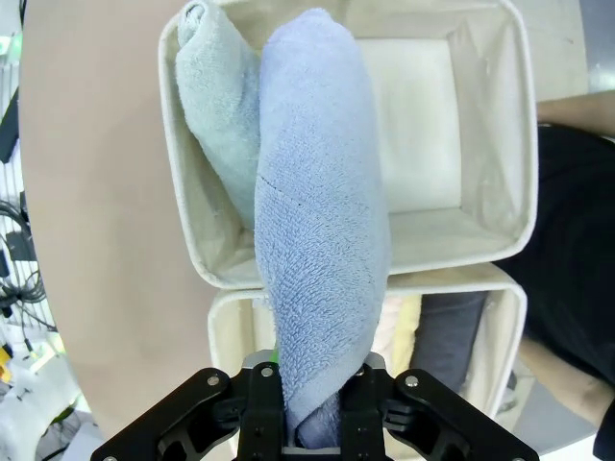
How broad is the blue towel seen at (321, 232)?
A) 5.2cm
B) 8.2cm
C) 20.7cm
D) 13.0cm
A)
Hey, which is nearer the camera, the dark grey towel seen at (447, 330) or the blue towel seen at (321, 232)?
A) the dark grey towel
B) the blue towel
B)
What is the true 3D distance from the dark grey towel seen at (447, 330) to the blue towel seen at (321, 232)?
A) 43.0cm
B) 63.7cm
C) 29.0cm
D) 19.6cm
C)
